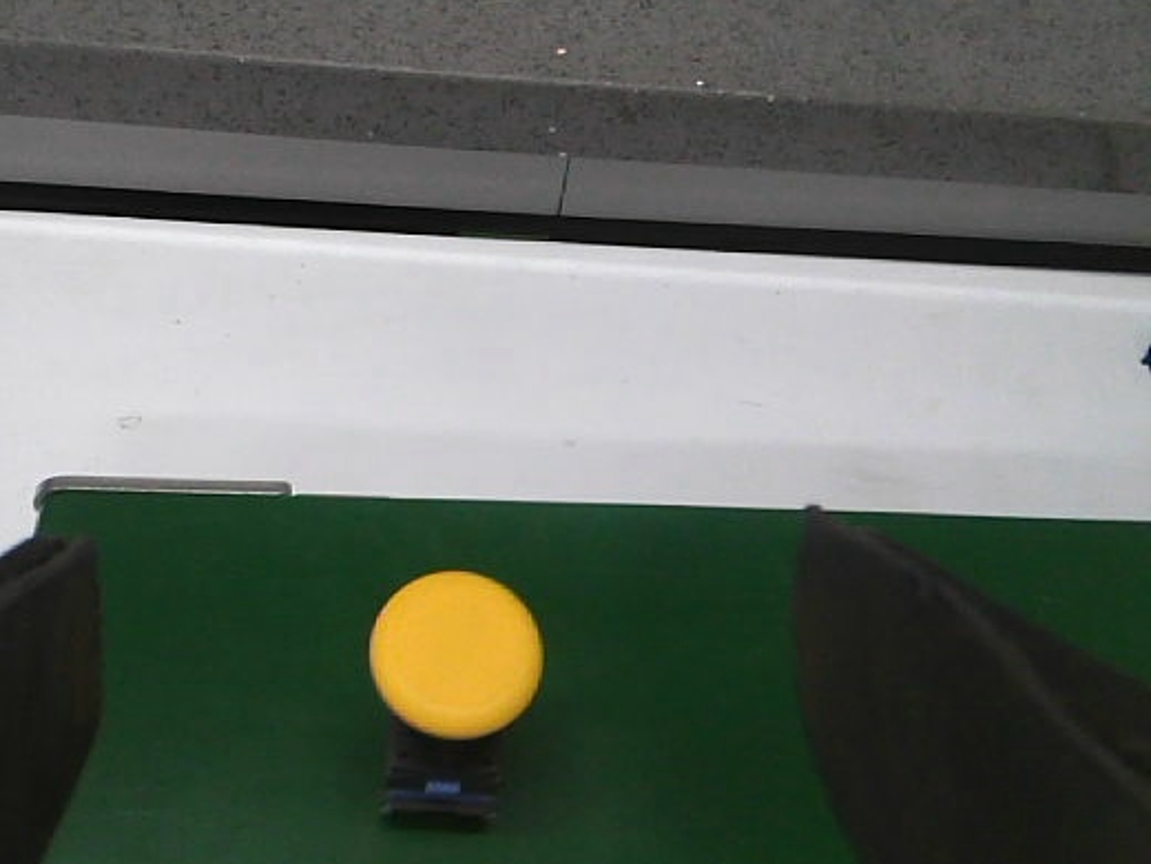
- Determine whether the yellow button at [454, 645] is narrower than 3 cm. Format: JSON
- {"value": false}
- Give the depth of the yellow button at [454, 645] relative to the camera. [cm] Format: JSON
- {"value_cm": 25.6}
